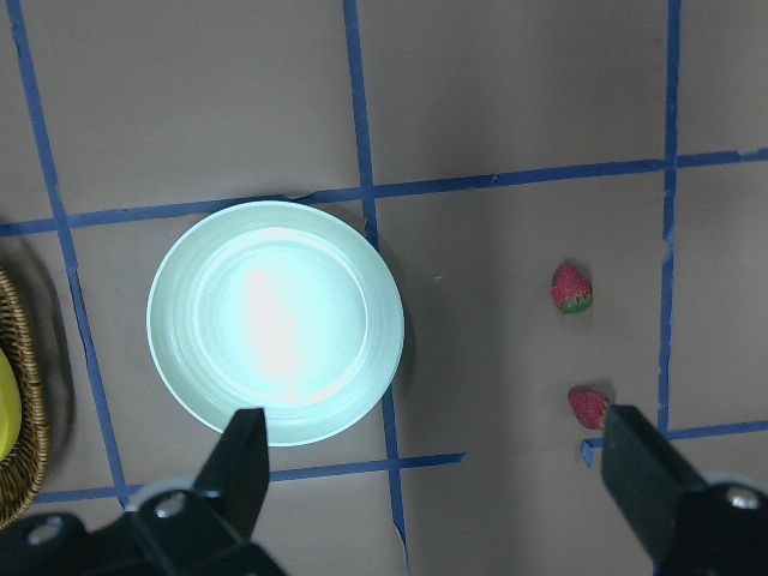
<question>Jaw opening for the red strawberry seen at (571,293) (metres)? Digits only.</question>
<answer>0.031</answer>
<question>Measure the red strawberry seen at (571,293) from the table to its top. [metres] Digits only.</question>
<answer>0.027</answer>
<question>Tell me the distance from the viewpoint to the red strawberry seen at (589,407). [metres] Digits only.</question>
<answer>0.465</answer>
